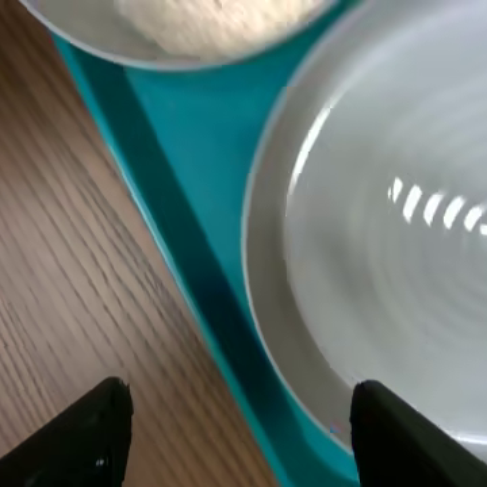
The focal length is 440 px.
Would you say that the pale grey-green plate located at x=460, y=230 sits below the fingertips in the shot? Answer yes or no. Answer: no
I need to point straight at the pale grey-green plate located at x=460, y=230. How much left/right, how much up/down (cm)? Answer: right 7.9 centimetres, up 1.0 centimetres
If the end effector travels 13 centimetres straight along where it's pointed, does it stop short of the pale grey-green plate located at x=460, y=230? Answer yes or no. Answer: no
